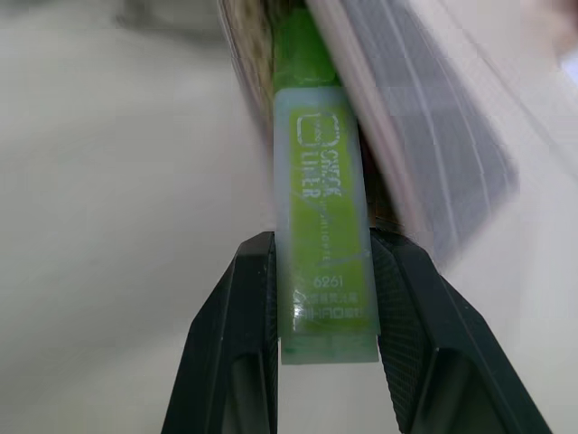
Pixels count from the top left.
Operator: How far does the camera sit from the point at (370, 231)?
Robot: Approximately 8.4 centimeters.
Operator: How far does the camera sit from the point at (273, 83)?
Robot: Approximately 10.4 centimeters.
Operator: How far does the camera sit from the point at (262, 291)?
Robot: Approximately 6.7 centimeters.
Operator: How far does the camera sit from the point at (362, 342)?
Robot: Approximately 7.5 centimeters.
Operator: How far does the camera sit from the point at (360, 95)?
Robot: Approximately 9.1 centimeters.
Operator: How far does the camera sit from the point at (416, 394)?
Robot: Approximately 6.2 centimeters.
